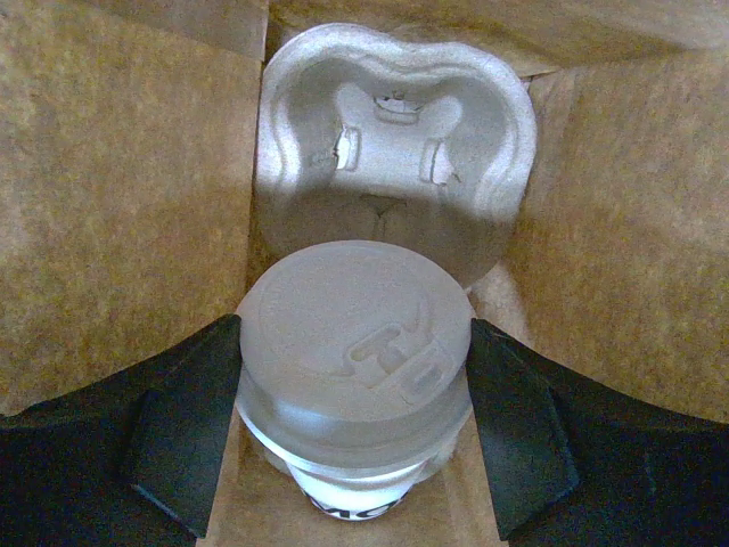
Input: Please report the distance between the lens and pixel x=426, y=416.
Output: In camera coordinates, pixel x=426, y=416 has a depth of 5.2in.
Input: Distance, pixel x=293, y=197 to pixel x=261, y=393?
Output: Taking depth into account, pixel x=293, y=197 and pixel x=261, y=393 are 4.7in apart.
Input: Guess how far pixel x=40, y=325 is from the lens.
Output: The camera's distance to pixel x=40, y=325 comes out to 3.7in.
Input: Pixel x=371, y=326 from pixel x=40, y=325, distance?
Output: The distance from pixel x=371, y=326 to pixel x=40, y=325 is 3.4in.
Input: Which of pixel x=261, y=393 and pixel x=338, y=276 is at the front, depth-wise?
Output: Measured from the camera, the closer of pixel x=261, y=393 and pixel x=338, y=276 is pixel x=261, y=393.
